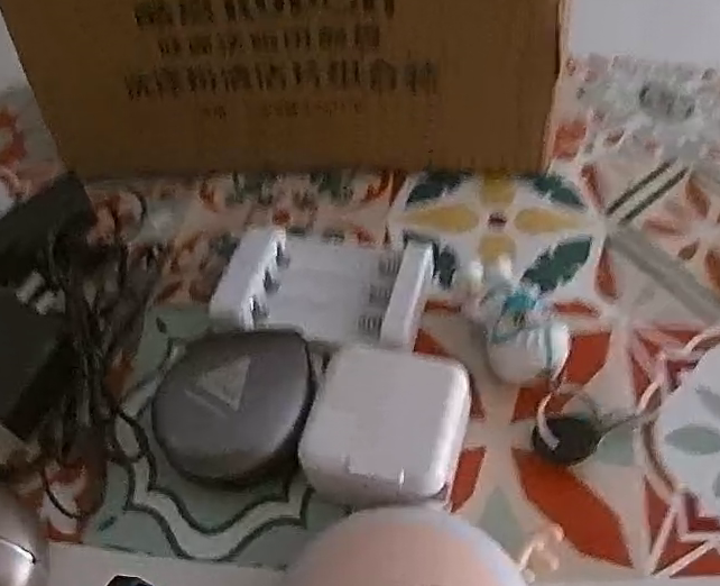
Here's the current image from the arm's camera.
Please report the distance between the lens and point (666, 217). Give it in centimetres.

About 27.9 cm

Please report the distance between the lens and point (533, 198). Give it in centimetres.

About 29.3 cm

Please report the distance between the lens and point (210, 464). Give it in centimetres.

About 20.4 cm

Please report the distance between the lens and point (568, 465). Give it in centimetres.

About 21.1 cm

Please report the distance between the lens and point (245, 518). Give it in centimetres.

About 21.3 cm

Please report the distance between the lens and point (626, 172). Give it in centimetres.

About 30.0 cm

